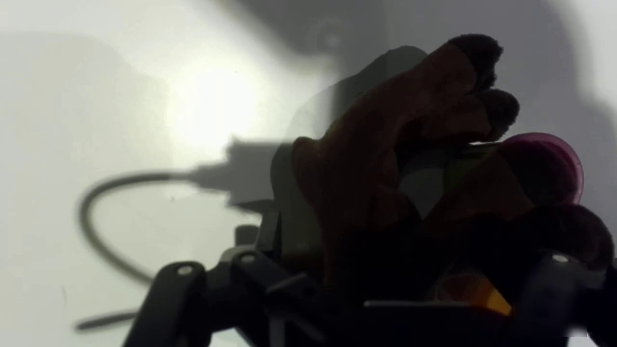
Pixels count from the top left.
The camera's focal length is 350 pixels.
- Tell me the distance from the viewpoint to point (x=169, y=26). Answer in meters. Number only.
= 0.20
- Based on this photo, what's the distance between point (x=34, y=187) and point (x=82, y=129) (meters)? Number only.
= 0.04
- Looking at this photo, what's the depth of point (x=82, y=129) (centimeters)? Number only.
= 20
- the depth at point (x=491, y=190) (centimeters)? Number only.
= 16
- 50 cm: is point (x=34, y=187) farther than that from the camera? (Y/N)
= N
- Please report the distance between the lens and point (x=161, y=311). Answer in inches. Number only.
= 4
